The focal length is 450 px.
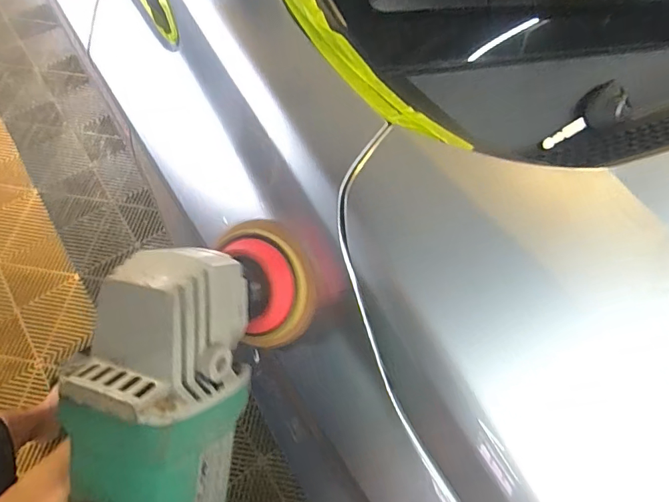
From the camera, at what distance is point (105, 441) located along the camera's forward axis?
0.234 metres

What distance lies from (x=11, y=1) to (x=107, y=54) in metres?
1.360

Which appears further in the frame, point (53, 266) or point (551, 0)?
point (53, 266)

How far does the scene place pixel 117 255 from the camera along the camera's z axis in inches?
56.99

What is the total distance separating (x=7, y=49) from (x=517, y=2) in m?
2.135

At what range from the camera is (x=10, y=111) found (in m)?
1.665

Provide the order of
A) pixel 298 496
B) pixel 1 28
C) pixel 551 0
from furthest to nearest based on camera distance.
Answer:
1. pixel 1 28
2. pixel 298 496
3. pixel 551 0

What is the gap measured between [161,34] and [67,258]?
125.2 centimetres

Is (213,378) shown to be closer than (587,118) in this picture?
Yes

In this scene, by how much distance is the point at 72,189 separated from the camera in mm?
1505

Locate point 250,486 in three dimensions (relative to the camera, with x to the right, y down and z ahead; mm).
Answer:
(-217, 612, 1156)

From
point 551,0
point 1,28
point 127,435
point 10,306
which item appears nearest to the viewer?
point 127,435

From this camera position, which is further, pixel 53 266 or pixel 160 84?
pixel 53 266

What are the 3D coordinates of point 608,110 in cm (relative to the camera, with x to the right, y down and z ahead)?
(23.6, -12.1, 38.4)

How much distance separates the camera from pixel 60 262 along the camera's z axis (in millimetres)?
1410

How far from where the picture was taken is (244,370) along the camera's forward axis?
0.916 feet

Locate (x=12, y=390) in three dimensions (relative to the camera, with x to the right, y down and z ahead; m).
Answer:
(-0.885, 0.384, 1.225)

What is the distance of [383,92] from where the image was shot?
0.316m

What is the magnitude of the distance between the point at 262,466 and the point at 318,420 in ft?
3.009

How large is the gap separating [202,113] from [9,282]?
2.664 ft

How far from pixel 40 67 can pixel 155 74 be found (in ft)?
3.263

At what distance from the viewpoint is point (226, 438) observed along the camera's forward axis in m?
0.269

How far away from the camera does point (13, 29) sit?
6.073 ft
